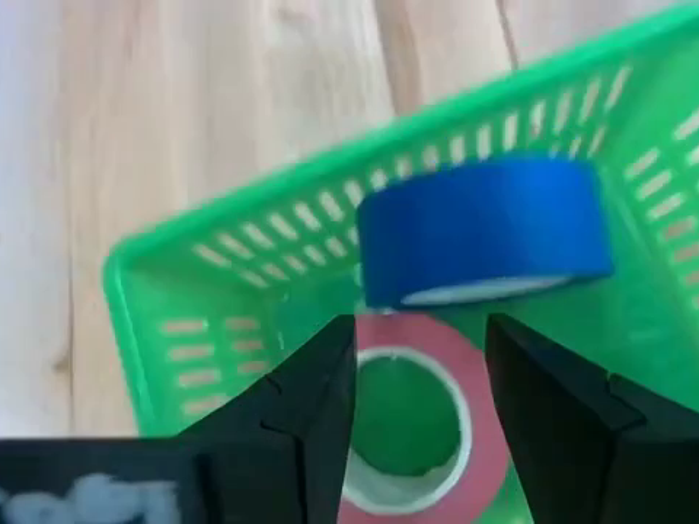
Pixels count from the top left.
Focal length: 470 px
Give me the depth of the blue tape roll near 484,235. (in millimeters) 95
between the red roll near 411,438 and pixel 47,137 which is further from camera pixel 47,137
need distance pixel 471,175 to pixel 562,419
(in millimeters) 51
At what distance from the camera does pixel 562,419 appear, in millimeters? 75
